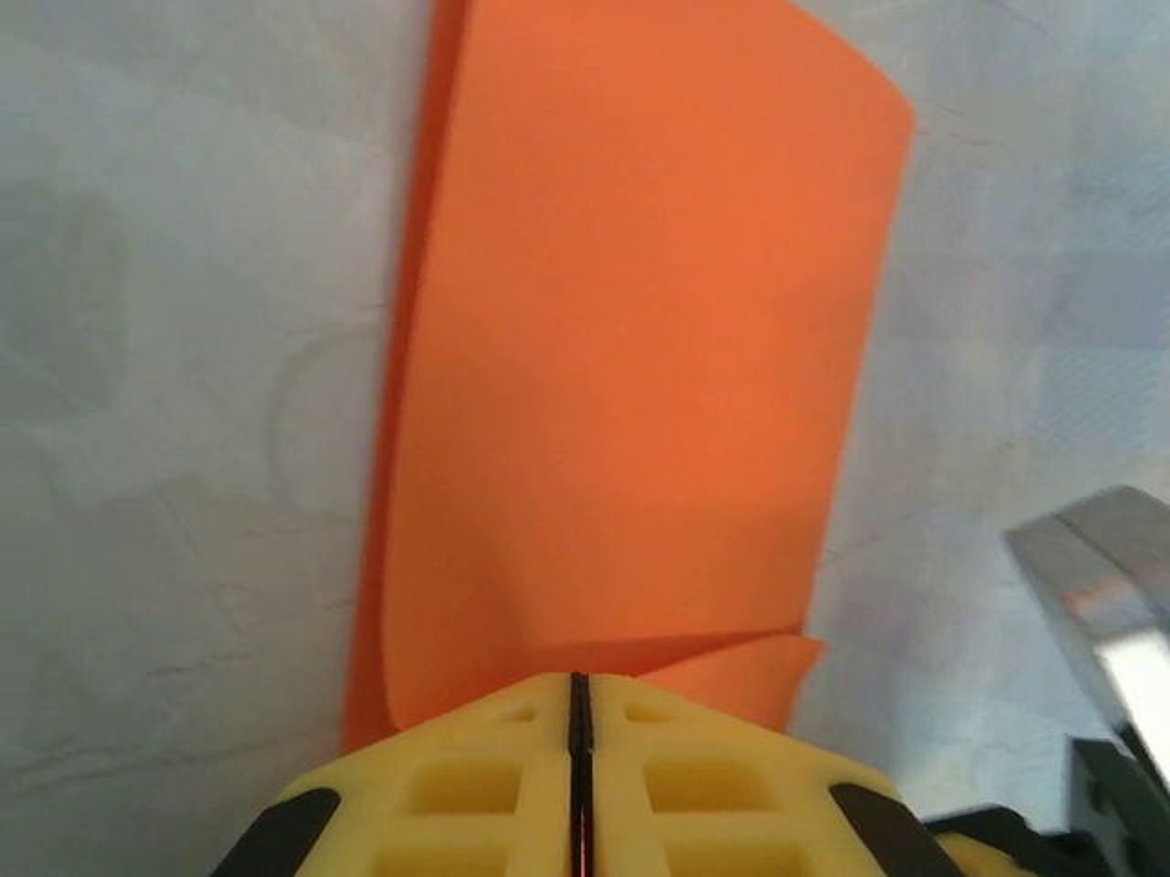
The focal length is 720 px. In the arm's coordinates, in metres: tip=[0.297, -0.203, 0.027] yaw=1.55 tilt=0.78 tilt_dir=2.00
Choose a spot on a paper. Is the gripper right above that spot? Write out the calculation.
Paper: at (640, 329)
Where the gripper would land: (523, 679)
Error right in the image: about 0.021 m
Error up in the image: about 0.049 m
Image right, in the arm's axes = (cos(yaw), sin(yaw)) = (cos(1.55), sin(1.55)) = (0.021, 1.000)
Image up, in the arm's axes = (-sin(yaw), cos(yaw)) = (-1.000, 0.021)
Move = error right * image right + error up * image up = 0.021 * (0.021, 1.000) + 0.049 * (-1.000, 0.021) = (-0.049, 0.022) m
New position = tip + move = (0.297, -0.203) + (-0.049, 0.022) = (0.248, -0.181) m
Distance to move = sqrt((-0.049)^2 + 0.022^2) = 0.054 m
Lined up (within 0.02 m)? 0.054 >= 0.02, so no
